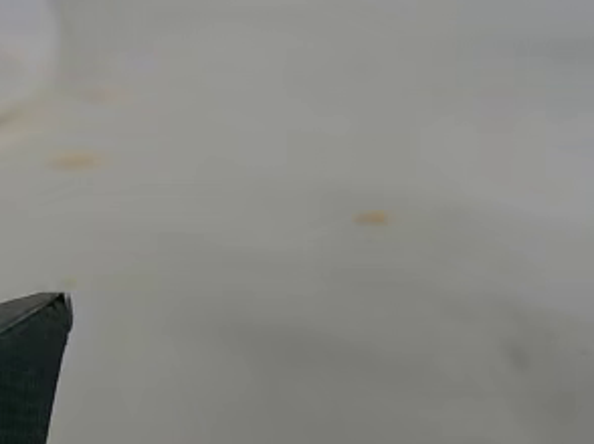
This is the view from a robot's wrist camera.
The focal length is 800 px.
(1) Range to the spot at (x=443, y=334)? Report lengths in centimetres.
Solution: 15.3 cm
(2) From this vantage point, how far off is the spot at (x=23, y=414)? Report lengths in centimetres.
Solution: 8.1 cm
(3) What's the z-distance of the spot at (x=447, y=374) from the camera? Report lengths in centimetres.
Solution: 14.3 cm
(4) Estimate the distance from the camera to the spot at (x=431, y=374). Report lengths in centimetres.
Solution: 14.3 cm
(5) Taking depth into account, what's the distance between the spot at (x=431, y=374) and the spot at (x=447, y=374)? Report lengths in centimetres.
Solution: 0.3 cm
(6) Could you tell me how far apart the spot at (x=443, y=334) and the spot at (x=5, y=398) really are? Report lengths in centimetres.
Solution: 9.5 cm
